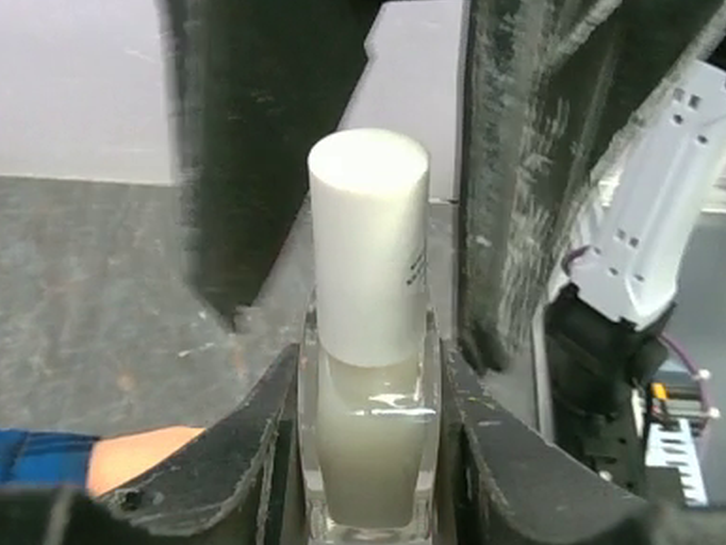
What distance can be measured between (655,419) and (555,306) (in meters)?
0.16

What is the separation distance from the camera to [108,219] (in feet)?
2.69

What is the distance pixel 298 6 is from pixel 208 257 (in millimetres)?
47

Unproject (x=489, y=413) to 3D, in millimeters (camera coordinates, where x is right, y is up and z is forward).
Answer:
(18, -20, 106)

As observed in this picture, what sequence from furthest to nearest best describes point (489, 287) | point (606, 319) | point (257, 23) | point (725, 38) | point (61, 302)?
point (61, 302) → point (606, 319) → point (725, 38) → point (257, 23) → point (489, 287)

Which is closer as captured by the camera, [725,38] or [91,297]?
[725,38]

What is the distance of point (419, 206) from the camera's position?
95 millimetres

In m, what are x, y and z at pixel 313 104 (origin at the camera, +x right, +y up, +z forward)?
(-0.009, 0.030, 0.133)

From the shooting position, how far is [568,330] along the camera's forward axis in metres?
0.56

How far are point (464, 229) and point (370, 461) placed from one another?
0.122 feet

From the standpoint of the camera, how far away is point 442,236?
773 millimetres

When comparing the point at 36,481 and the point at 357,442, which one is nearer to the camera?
the point at 357,442

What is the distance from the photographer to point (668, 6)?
122mm

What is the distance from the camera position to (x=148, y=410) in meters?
0.65

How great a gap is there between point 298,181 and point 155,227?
0.72 metres

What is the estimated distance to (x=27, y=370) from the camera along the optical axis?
684 mm

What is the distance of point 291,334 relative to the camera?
0.71 meters

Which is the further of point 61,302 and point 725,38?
point 61,302

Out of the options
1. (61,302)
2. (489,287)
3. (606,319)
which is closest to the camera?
(489,287)

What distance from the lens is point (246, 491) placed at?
0.08m

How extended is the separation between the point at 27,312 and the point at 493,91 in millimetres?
731

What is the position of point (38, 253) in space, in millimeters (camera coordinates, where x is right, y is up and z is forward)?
(-342, 20, 786)
